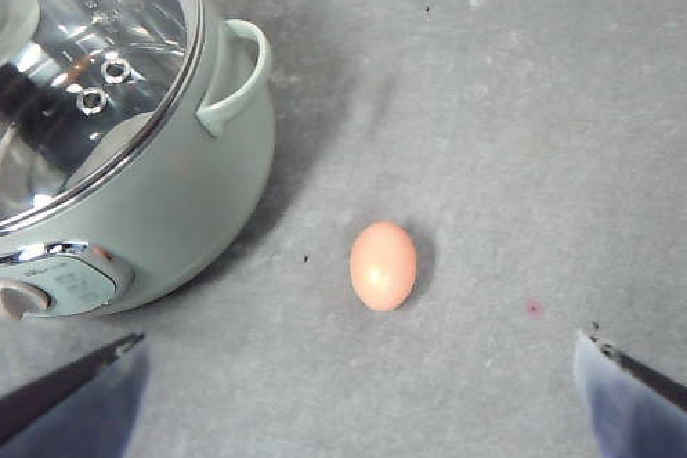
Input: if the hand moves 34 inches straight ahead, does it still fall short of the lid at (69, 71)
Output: no
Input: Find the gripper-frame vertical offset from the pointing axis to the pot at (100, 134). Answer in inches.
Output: down 1.4 inches
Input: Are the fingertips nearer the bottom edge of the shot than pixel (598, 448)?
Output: no
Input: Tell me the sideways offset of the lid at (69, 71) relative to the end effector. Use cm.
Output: left 22.1 centimetres
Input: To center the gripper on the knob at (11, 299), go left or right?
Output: left
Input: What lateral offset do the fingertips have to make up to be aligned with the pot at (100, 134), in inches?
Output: left 8.4 inches
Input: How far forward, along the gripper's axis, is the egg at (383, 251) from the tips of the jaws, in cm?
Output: 24.9 centimetres
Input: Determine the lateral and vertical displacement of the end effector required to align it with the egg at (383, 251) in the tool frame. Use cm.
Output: right 0.3 centimetres, down 8.0 centimetres
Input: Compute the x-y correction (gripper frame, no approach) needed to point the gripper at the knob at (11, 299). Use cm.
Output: left 21.0 centimetres, down 9.6 centimetres
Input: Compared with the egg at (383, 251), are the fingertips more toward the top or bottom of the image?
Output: bottom
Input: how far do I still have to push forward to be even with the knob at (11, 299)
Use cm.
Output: 21.7 centimetres
